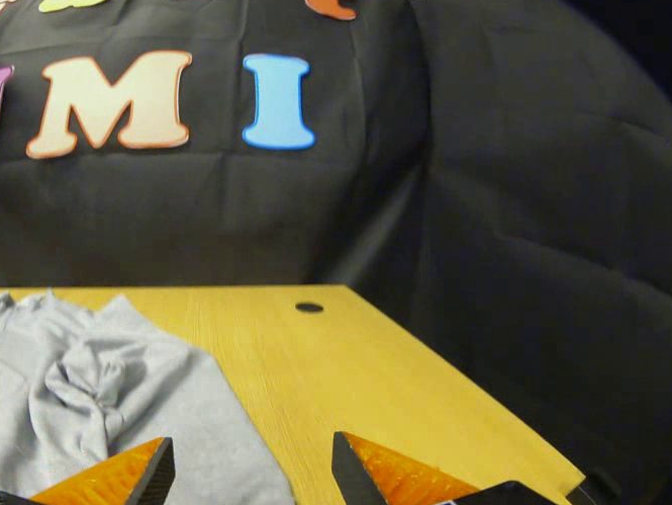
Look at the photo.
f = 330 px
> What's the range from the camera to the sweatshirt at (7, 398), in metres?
I'd say 0.160 metres.
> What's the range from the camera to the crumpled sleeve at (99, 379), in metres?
I'd say 0.236 metres.
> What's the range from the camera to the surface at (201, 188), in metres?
I'd say 0.712 metres.
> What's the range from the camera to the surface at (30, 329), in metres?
I'd say 0.310 metres.
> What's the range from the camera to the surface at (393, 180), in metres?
I'd say 0.950 metres.
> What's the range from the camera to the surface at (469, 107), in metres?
I'd say 0.821 metres.
